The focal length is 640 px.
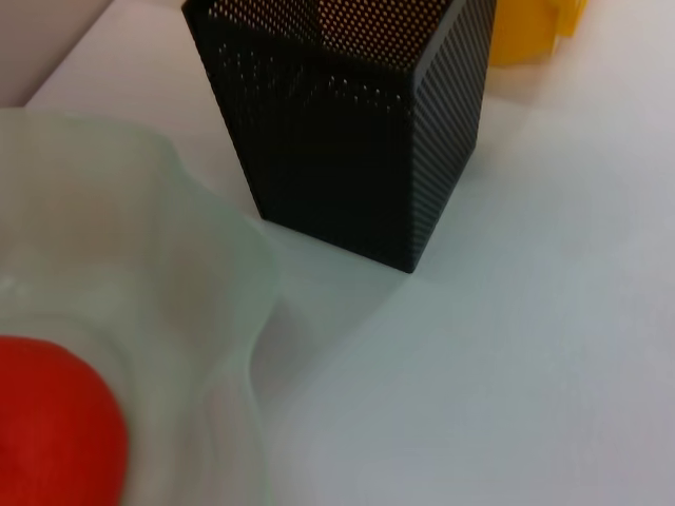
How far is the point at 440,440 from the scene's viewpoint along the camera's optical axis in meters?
0.222

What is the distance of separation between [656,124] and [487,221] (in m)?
0.088

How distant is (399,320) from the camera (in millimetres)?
246

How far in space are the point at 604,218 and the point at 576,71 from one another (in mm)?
81

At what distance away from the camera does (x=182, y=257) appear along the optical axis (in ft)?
0.767

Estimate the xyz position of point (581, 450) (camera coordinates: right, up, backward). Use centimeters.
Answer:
(8.3, -6.5, -21.6)

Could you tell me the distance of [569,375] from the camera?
9.00 inches

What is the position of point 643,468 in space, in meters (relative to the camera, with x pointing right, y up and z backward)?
(0.102, -0.069, -0.211)

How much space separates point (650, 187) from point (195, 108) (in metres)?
0.206

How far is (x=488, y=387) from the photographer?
0.230 m

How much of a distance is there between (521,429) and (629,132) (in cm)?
14.1

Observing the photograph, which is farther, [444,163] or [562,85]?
[562,85]

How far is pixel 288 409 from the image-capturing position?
234mm

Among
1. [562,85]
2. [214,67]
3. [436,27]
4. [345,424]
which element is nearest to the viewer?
[436,27]

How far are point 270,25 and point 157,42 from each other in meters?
0.142

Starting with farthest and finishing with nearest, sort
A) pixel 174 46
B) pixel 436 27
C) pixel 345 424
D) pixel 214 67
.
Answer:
pixel 174 46 > pixel 345 424 > pixel 214 67 > pixel 436 27

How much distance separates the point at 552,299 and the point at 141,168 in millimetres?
160

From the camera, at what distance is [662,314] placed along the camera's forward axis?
236mm

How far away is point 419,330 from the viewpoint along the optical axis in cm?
24.3

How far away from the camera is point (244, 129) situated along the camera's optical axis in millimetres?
219

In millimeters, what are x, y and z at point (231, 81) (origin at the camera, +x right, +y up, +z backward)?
(-31, 54, -199)

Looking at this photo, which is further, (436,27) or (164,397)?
(164,397)

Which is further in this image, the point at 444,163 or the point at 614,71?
the point at 614,71
